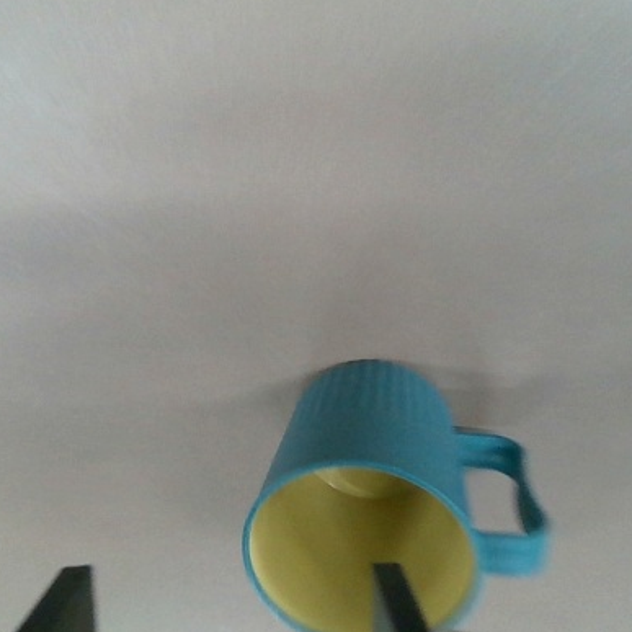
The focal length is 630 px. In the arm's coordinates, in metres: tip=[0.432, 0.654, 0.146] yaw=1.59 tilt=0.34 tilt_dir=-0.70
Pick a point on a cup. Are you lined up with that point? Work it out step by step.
Cup: pixel (379, 412)
Where the gripper would land: (283, 457)
Error right in the picture ~ 0.031 m
Error up in the picture ~ 0.010 m
Picture right, in the arm's axes = (cos(yaw), sin(yaw)) = (cos(1.59), sin(1.59)) = (-0.019, 1.000)
Picture up, in the arm's axes = (-sin(yaw), cos(yaw)) = (-1.000, -0.019)
Move = error right * picture right + error up * picture up = 0.031 * (-0.019, 1.000) + 0.010 * (-1.000, -0.019) = (-0.011, 0.031) m
Target = tip + move = (0.432, 0.654) + (-0.011, 0.031) = (0.421, 0.685) m
Length of the move = sqrt((-0.011)**2 + 0.031**2) = 0.033 m
Lined up (within 0.02 m)? 0.033 >= 0.02, so no
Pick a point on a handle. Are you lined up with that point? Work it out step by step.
Handle: pixel (510, 554)
Where the gripper would land: (283, 457)
Error right in the picture ~ 0.088 m
Error up in the picture ~ -0.059 m
Picture right, in the arm's axes = (cos(yaw), sin(yaw)) = (cos(1.59), sin(1.59)) = (-0.019, 1.000)
Picture up, in the arm's axes = (-sin(yaw), cos(yaw)) = (-1.000, -0.019)
Move = error right * picture right + error up * picture up = 0.088 * (-0.019, 1.000) + (-0.059) * (-1.000, -0.019) = (0.057, 0.089) m
Target = tip + move = (0.432, 0.654) + (0.057, 0.089) = (0.489, 0.743) m
Length of the move = sqrt(0.057**2 + 0.089**2) = 0.106 m
Lined up (within 0.02 m)? 0.106 >= 0.02, so no
